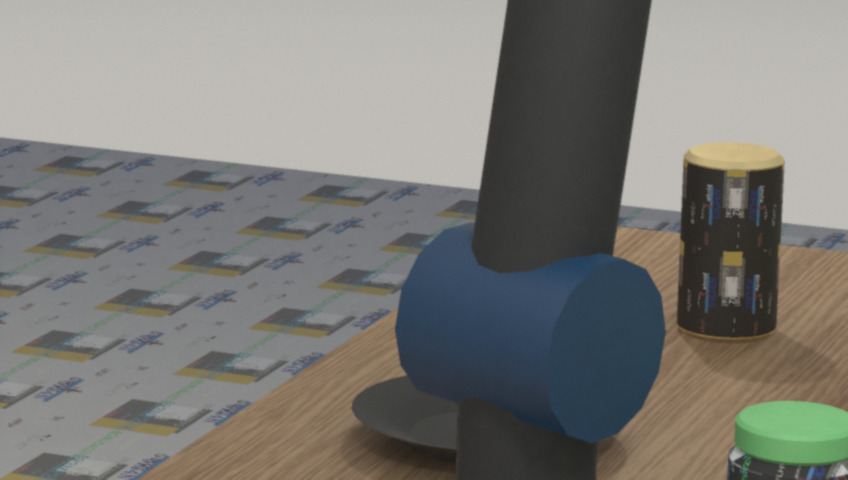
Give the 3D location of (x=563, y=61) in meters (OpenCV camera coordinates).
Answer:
(0.066, -0.084, 1.478)

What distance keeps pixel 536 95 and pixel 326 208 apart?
15.836 ft

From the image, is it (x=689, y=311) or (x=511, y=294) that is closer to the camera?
(x=511, y=294)

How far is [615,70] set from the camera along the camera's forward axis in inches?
58.48

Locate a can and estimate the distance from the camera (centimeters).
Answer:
(730, 242), 203.8 centimeters

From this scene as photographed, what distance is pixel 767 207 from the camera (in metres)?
2.04

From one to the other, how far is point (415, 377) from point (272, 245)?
4482 mm

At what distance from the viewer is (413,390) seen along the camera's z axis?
1894 millimetres

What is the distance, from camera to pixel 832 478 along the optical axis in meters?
1.52

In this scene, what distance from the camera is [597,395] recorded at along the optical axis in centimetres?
149.7

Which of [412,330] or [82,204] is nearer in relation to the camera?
[412,330]

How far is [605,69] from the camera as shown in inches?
58.37

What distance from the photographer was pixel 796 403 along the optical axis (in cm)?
156.3

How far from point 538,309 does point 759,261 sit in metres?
0.60

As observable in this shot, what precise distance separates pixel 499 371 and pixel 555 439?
1.91 inches

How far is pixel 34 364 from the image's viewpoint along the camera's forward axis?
5.21 m

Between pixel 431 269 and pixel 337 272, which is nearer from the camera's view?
pixel 431 269

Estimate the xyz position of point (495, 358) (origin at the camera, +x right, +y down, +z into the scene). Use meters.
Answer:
(0.034, 0.056, 1.485)
